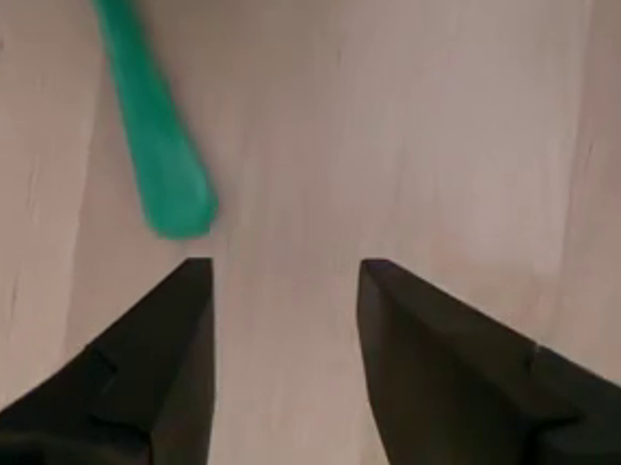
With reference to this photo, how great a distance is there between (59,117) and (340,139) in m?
0.088

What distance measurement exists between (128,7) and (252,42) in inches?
1.59

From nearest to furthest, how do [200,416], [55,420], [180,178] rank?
[55,420] → [200,416] → [180,178]

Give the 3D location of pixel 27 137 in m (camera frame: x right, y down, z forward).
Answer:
(-0.090, -0.030, 0.212)

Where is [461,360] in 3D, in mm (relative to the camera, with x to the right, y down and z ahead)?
(15, 13, 75)

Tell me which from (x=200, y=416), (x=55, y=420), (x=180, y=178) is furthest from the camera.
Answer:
(x=180, y=178)

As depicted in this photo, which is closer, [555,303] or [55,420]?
[55,420]

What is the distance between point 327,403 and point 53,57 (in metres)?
0.136

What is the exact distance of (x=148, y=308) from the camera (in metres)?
0.085

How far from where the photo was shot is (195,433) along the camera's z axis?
84 millimetres

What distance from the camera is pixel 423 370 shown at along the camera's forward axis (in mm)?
83

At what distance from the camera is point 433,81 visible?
20.9cm

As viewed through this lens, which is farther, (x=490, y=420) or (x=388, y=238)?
(x=388, y=238)

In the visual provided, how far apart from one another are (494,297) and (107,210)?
118mm

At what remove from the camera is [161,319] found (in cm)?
8.2

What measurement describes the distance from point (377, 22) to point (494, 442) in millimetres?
163

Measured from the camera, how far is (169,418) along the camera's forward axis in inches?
2.60

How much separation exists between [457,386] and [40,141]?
6.93 inches

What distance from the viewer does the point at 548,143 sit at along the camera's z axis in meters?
0.209

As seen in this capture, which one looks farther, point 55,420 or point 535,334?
point 535,334

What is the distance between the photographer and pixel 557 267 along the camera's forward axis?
0.210 m

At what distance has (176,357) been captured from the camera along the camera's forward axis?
0.236ft

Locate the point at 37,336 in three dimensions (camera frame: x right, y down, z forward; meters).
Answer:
(-0.086, 0.033, 0.215)
